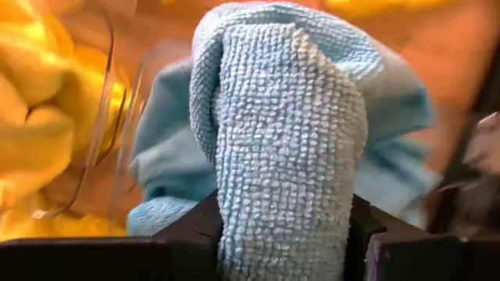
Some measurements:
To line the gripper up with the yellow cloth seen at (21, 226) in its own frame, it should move 283 mm left and 140 mm down.
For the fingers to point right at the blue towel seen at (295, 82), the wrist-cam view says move up.
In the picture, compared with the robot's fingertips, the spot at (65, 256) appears lower.
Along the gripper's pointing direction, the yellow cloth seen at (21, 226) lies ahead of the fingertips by 142 mm.
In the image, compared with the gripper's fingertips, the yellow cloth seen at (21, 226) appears lower.
